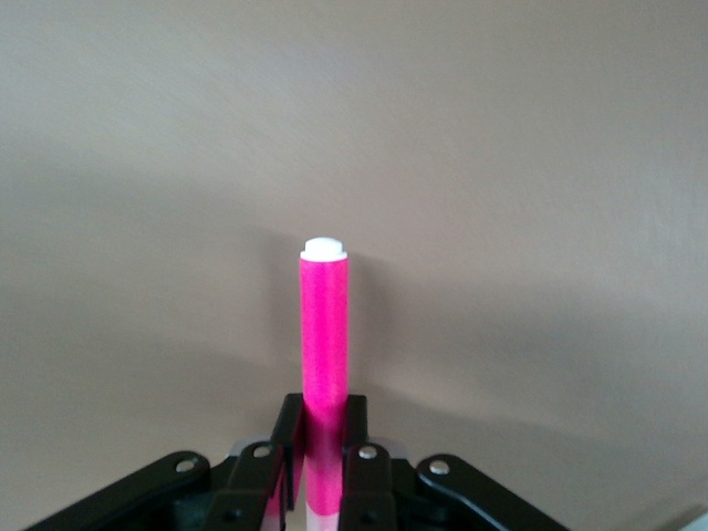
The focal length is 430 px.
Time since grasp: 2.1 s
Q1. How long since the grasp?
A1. It has been 2.1 s since the grasp.

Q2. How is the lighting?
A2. Dim and soft, with blurry shadows

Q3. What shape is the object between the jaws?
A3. It is a long, slim cylinder.

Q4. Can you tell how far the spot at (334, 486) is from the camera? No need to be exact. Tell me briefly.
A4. Seen from the camera, the spot at (334, 486) lies at a depth of 15 cm.

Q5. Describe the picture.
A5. A black robotic gripper holds a bright pink pen or marker with a white end upright against a plain greyish-beige background.

